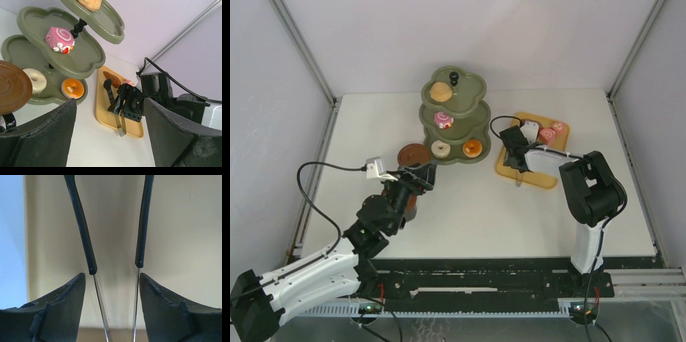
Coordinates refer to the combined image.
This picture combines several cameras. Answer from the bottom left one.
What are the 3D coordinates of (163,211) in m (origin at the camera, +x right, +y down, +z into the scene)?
(0.052, -0.046, 0.146)

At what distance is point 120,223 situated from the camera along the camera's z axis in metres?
0.147

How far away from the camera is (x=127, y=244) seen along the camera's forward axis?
15.1 cm

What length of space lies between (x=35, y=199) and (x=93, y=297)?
4.41 inches

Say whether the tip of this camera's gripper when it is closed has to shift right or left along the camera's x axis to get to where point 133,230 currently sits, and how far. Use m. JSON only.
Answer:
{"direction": "right", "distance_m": 0.020}

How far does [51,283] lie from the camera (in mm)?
156

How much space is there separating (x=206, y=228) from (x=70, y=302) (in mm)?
146

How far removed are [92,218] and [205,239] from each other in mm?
117

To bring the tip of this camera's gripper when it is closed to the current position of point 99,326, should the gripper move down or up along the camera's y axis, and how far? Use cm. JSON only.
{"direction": "down", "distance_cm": 5.8}

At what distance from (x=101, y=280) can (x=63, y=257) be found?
45 mm

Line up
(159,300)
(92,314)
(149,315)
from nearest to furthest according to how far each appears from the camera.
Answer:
1. (159,300)
2. (149,315)
3. (92,314)

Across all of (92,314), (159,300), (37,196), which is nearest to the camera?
(159,300)

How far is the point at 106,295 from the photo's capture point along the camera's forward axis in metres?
0.159

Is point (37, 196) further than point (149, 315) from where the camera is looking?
Yes

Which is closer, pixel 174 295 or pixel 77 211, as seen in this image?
pixel 174 295

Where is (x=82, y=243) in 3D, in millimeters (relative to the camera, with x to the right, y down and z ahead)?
(-28, -15, 148)

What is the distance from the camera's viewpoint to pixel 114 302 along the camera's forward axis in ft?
0.527

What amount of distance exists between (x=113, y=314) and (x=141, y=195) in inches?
4.92

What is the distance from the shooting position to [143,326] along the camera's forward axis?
0.542ft

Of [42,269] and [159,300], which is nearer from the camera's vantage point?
[159,300]

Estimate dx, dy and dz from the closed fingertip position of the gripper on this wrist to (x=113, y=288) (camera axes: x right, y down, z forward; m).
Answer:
(0.001, 0.014, 0.009)

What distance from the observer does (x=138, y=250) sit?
14.8 cm

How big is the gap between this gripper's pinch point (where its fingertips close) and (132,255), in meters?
0.029

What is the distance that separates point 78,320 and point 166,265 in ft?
0.330

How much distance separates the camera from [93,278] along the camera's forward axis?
0.156m

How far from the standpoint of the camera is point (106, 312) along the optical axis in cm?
16.2

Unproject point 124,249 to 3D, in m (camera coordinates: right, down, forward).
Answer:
(0.013, -0.009, 0.151)
